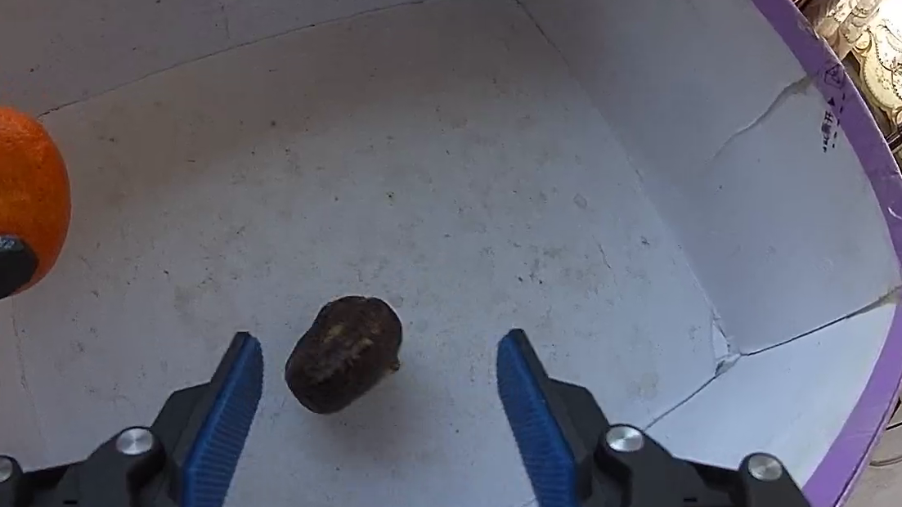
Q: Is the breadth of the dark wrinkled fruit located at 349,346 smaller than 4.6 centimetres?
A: Yes
